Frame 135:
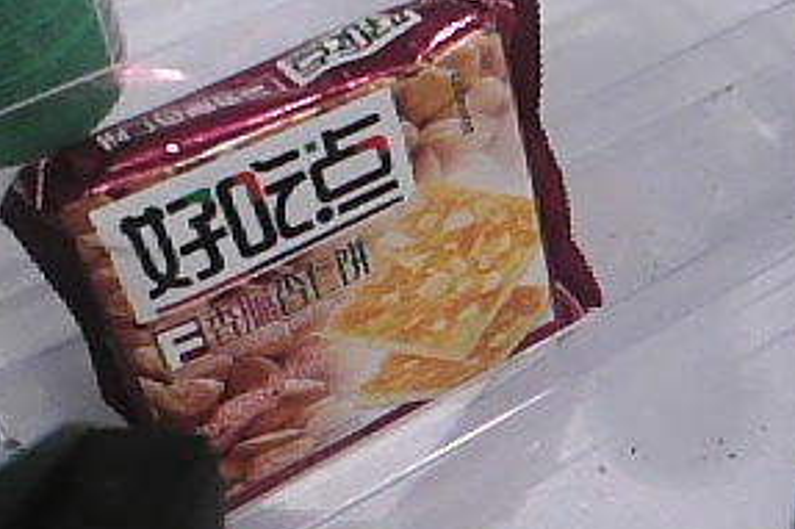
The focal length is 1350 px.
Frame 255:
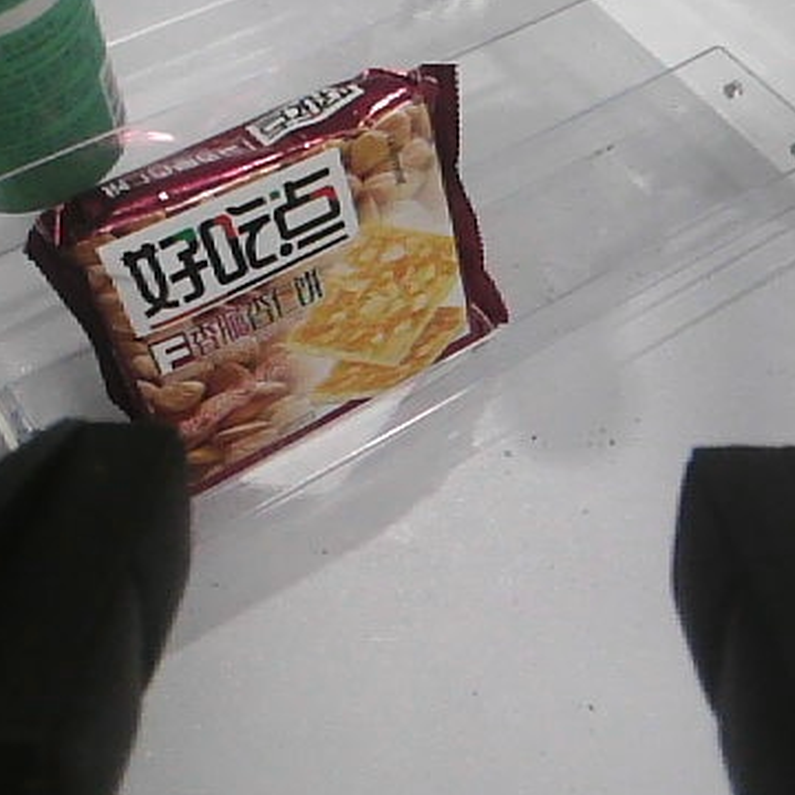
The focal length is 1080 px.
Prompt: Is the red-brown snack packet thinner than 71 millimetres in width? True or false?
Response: false

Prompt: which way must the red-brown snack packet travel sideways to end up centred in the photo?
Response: right

